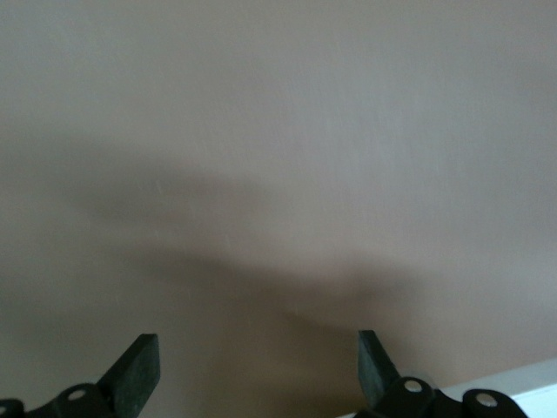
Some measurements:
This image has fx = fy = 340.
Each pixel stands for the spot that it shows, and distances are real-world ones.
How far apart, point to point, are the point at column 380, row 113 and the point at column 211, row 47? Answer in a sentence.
The real-world distance between the point at column 380, row 113 and the point at column 211, row 47 is approximately 12.7 cm.
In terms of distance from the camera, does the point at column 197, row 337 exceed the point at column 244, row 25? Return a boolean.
true
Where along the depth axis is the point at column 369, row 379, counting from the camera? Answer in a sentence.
Measured from the camera, the point at column 369, row 379 is 12.9 cm away.
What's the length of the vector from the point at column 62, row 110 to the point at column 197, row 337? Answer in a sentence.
The estimated distance from the point at column 197, row 337 to the point at column 62, row 110 is 19.4 cm.
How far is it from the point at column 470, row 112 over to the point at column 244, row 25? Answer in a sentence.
The real-world distance between the point at column 470, row 112 and the point at column 244, row 25 is approximately 17.5 cm.
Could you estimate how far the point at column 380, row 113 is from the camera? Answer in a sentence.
The point at column 380, row 113 appears at a camera distance of 24.5 cm.
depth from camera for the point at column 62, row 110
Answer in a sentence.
Seen from the camera, the point at column 62, row 110 lies at a depth of 23.0 cm.
